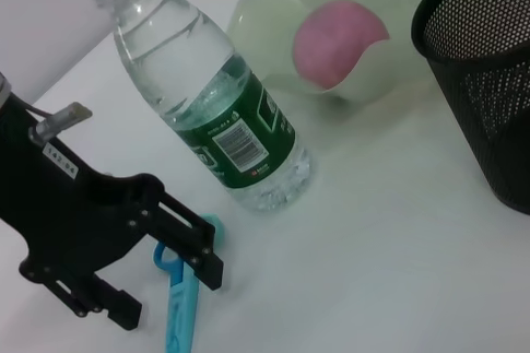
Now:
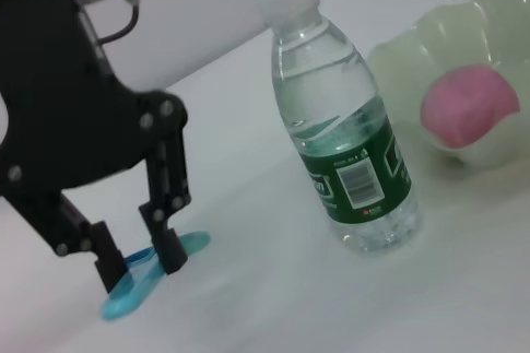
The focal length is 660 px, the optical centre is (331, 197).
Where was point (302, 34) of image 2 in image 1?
[139, 9]
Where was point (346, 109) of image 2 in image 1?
[205, 76]
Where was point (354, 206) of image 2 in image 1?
[241, 169]
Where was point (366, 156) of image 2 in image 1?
[238, 118]
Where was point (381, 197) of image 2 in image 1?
[266, 154]
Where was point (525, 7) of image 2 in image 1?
out of view
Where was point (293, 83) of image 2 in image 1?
[144, 63]
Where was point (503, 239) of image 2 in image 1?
[392, 169]
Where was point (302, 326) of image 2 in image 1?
[218, 298]
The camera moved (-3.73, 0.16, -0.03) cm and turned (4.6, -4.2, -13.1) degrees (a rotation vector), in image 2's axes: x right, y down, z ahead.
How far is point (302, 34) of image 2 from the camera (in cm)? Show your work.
Same point in image 1: (139, 9)
Lens distortion: small
Corrected for the turn = (139, 9) rotated by (-4.6, 4.2, 13.1) degrees = (233, 36)
Shift in x = 233 - 302 = -69 px
Pixels from centre = 233 - 331 = -98 px
Depth = (focal length * move right - pixels from centre * move ahead) / shift = (660 * (-3.73) - (-98) * (-0.03)) / (-69) = (-2461.8 - 2.94) / (-69) = -2464.74 / (-69) = 35.7 cm
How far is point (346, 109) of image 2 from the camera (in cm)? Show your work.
Same point in image 1: (205, 76)
Lens distortion: small
Corrected for the turn = (205, 76) rotated by (-4.6, 4.2, 13.1) degrees = (279, 111)
Shift in x = 279 - 346 = -67 px
Pixels from centre = 279 - 331 = -52 px
Depth = (focal length * move right - pixels from centre * move ahead) / shift = (660 * (-3.73) - (-52) * (-0.03)) / (-67) = (-2461.8 - 1.56) / (-67) = -2463.36 / (-67) = 36.8 cm
